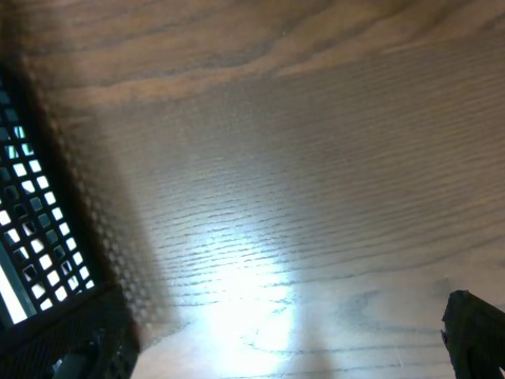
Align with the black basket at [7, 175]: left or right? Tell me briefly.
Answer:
I'm going with left.
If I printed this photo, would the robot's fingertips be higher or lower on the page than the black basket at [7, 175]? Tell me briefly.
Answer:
The robot's fingertips are lower in the photo.
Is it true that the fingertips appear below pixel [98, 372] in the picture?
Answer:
No.
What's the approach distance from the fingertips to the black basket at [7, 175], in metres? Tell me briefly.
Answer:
0.122m in the pointing direction.
